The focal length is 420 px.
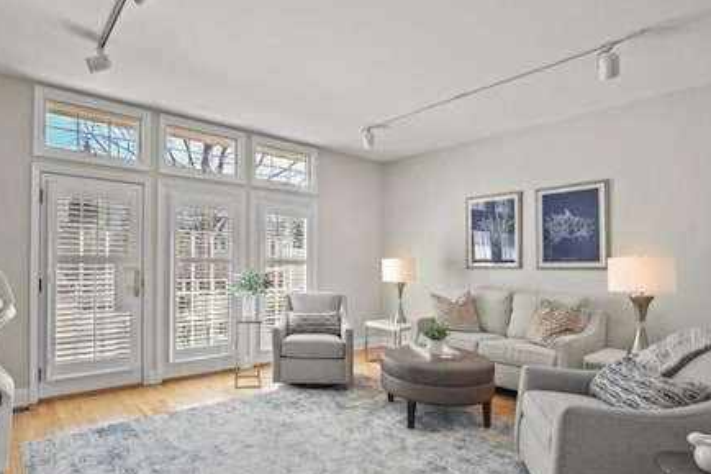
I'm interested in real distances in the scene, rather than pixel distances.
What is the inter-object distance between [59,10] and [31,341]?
2580 millimetres

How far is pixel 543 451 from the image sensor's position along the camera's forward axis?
7.12 ft

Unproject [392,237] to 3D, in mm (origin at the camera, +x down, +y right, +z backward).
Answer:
(30, 490, -6328)

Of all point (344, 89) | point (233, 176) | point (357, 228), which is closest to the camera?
point (344, 89)

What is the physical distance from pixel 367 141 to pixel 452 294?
209 cm

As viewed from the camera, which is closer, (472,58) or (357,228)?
(472,58)

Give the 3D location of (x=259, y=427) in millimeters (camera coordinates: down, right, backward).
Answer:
(1425, -730, -2956)

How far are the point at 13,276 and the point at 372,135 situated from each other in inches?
149

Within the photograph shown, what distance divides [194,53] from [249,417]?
280cm

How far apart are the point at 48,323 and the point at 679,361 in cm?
441

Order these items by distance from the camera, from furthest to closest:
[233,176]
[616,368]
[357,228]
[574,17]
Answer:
[357,228] > [233,176] > [574,17] > [616,368]

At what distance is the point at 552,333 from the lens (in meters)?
4.03

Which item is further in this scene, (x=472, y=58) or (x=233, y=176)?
(x=233, y=176)

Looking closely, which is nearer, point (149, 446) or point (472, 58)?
point (149, 446)

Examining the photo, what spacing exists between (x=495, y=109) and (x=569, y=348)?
2.36 m

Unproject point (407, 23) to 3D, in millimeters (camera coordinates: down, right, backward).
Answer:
(-1359, 301, -2865)

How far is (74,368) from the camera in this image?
3.42 m

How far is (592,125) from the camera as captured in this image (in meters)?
4.61

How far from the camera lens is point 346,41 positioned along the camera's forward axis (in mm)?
3043

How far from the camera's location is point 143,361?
384 cm

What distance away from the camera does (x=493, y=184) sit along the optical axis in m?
5.28

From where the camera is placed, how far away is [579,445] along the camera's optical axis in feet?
6.36

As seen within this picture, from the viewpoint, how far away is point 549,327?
160 inches
